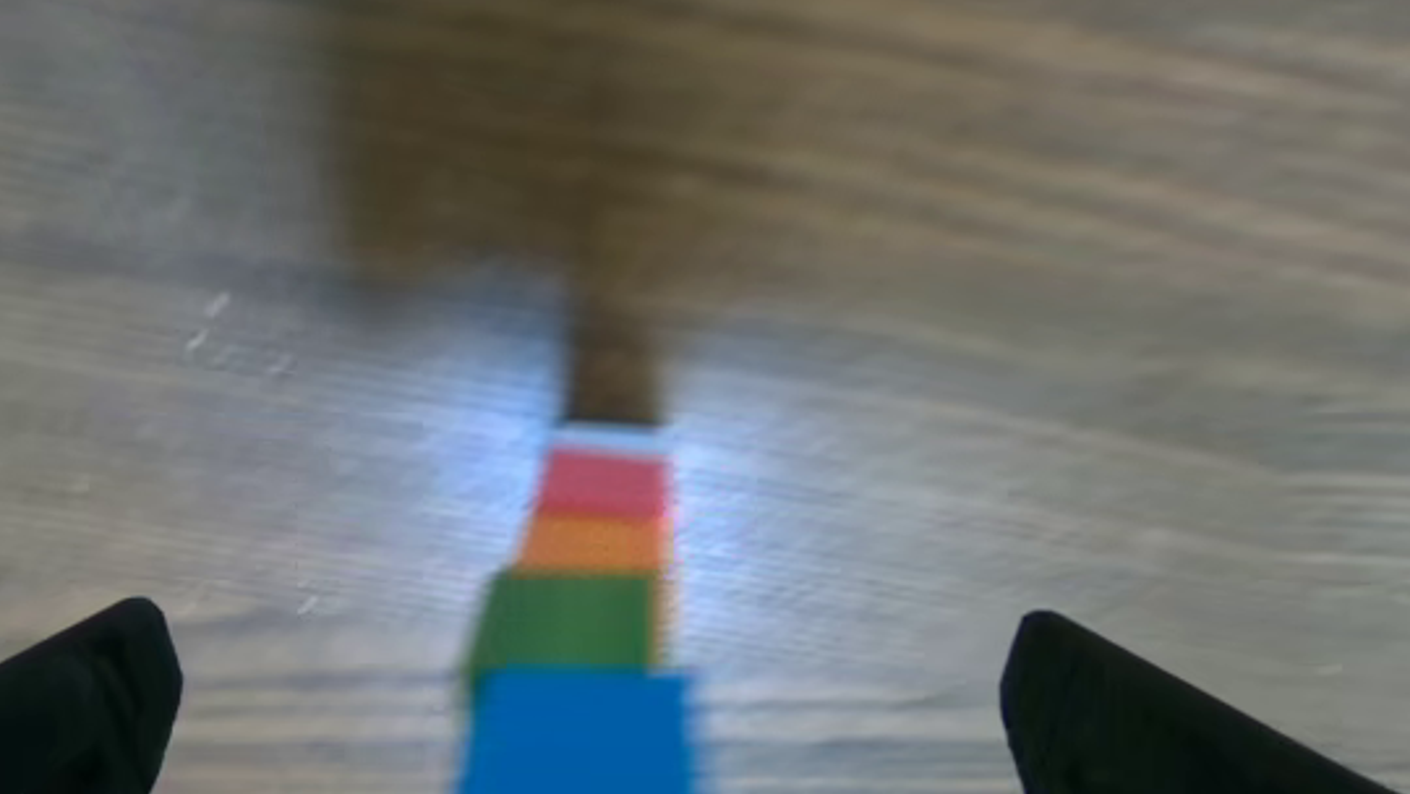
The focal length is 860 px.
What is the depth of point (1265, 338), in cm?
19.3
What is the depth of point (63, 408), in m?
0.211
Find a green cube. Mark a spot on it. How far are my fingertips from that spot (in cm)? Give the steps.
Where the fingertips would meet: pixel (588, 652), depth ~ 9.9 cm
Green cube: pixel (565, 620), depth ~ 12.3 cm
Forward = object depth - fingertip depth = 12.3 - 9.9 = 2.4 cm
Right of the fingertips ~ -0.3 cm
Down from the fingertips ~ 0.3 cm
Distance = sqrt(forward**2 + right**2 + down**2) = sqrt(2.4**2 + (-0.3)**2 + 0.3**2) = 2.4 cm
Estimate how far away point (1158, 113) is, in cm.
18.3
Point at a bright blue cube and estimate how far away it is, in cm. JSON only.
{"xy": [580, 758], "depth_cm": 9.7}
